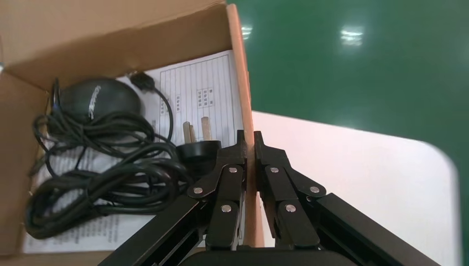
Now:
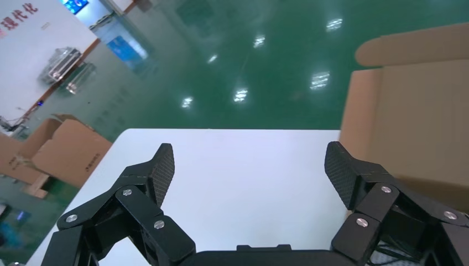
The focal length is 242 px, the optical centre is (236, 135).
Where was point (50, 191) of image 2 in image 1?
out of view
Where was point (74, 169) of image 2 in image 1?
out of view
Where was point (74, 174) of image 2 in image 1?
out of view
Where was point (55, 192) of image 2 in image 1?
out of view
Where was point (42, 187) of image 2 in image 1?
out of view
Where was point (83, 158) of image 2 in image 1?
out of view
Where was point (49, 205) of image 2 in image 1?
out of view
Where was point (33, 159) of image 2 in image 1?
out of view
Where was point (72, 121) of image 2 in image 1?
out of view
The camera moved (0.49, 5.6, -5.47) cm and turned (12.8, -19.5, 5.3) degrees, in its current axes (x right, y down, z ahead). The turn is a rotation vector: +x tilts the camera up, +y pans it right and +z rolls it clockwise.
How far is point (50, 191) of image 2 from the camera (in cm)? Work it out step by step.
Same point in image 1: out of view, so can't triangulate
Depth ≈ 290.1 cm
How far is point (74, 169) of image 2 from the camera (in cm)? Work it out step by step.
Same point in image 1: out of view, so can't triangulate
Depth ≈ 122.1 cm
